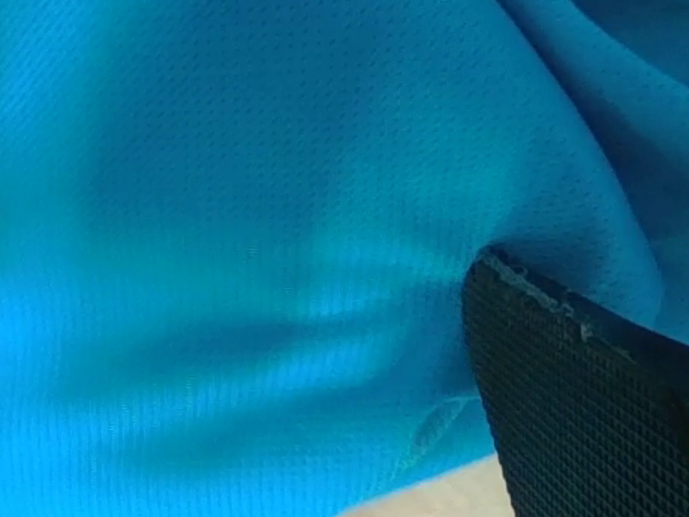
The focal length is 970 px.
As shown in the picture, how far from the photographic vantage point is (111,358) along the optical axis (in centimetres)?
15.5

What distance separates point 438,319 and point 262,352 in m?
0.03

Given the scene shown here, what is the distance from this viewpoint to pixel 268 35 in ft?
0.42

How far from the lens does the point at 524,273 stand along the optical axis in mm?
137

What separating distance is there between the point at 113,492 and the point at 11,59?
78 mm

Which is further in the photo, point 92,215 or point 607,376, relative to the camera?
point 92,215

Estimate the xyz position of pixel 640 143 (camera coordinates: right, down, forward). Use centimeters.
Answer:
(3.9, -1.6, 13.7)

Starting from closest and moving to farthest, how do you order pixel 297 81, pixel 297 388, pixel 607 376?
pixel 607 376
pixel 297 81
pixel 297 388

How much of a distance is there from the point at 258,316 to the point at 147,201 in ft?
0.08

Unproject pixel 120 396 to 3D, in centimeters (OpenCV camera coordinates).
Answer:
(-3.7, 2.3, 15.8)

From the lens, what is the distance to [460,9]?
12.6cm

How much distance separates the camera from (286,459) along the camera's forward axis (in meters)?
0.16

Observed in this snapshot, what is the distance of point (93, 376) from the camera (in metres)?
0.16

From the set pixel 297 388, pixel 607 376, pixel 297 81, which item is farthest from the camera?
pixel 297 388

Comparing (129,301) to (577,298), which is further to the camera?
(129,301)

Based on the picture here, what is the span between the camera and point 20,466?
0.17 m

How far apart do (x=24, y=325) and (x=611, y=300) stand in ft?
0.29

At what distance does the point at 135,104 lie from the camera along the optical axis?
5.32 inches

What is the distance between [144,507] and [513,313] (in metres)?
0.08

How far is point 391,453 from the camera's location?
160 mm

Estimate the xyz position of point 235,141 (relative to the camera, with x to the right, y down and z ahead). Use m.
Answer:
(-0.016, -0.017, 0.136)

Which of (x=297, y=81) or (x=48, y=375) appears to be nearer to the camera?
(x=297, y=81)

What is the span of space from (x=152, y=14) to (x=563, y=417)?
0.07 m
